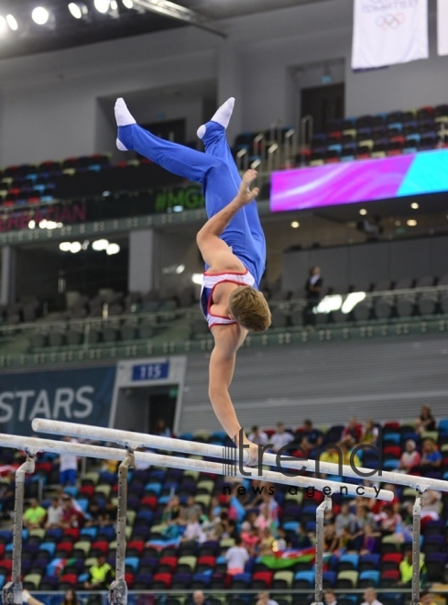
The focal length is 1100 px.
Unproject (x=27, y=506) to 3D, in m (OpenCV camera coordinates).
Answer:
(-2.94, 3.04, 16.39)

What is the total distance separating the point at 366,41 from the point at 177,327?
6.67m

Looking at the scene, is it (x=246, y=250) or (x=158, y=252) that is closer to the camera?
(x=246, y=250)

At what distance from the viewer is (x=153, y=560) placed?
1354 cm

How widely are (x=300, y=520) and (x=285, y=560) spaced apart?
46.0 inches

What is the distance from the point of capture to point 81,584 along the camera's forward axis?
13344 mm

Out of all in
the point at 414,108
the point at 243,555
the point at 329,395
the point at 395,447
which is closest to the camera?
the point at 243,555

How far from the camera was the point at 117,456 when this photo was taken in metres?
6.05

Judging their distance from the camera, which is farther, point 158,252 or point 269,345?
point 158,252

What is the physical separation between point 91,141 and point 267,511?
50.5ft

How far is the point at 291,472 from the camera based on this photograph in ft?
42.1

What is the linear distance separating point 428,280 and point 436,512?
22.0ft

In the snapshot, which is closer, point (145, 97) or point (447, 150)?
point (447, 150)

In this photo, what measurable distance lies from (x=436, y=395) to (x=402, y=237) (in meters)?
4.81

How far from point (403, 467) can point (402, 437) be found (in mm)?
1416

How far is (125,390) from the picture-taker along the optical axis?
20734 millimetres

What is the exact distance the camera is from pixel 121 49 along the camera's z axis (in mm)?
26469

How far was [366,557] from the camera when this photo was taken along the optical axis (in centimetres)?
1202

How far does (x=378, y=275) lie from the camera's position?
21.4m

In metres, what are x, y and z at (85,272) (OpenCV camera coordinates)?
(-3.31, -0.71, 26.31)

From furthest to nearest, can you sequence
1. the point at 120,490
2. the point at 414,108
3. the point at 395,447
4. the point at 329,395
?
the point at 414,108, the point at 329,395, the point at 395,447, the point at 120,490

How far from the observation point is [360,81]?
23703 millimetres

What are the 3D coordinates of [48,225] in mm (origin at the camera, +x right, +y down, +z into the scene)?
(-3723, -1639, 23266)
